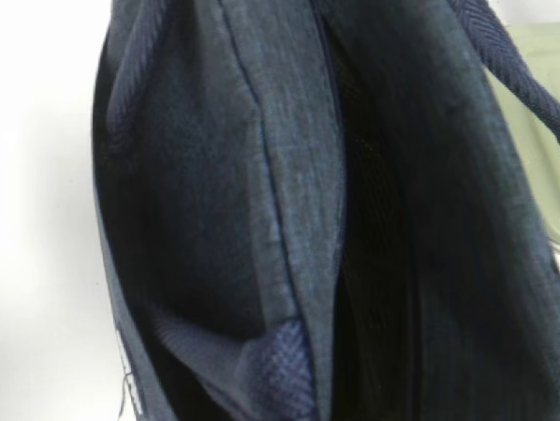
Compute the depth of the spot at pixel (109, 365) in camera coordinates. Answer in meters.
It's about 0.302 m away.

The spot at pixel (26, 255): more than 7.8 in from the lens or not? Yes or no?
yes

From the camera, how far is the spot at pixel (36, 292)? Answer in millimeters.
Looks like 303 mm.

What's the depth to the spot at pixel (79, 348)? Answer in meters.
The spot at pixel (79, 348) sits about 0.301 m away.

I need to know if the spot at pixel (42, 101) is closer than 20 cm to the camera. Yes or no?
no

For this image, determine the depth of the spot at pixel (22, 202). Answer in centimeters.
I'd estimate 30.7 cm.

